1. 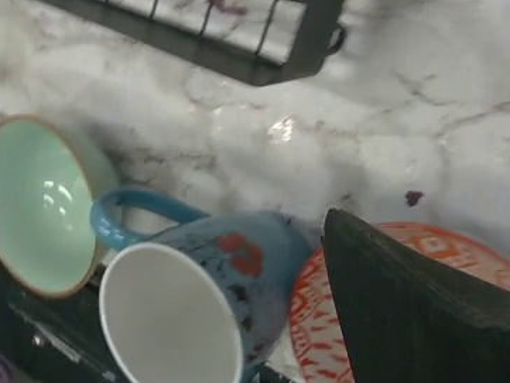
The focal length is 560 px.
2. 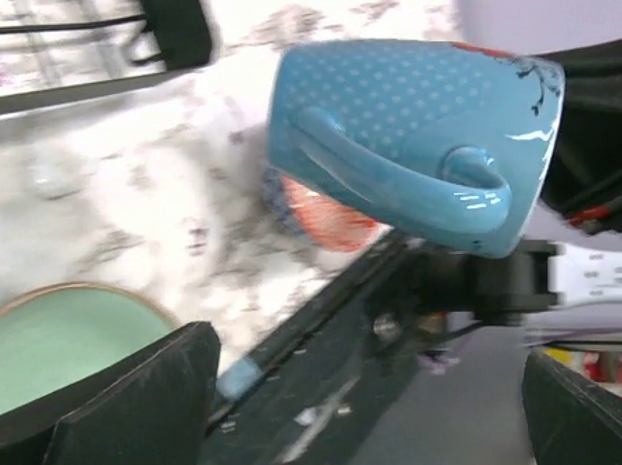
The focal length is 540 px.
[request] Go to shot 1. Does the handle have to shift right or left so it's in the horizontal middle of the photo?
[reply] Right
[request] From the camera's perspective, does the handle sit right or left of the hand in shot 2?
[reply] Right
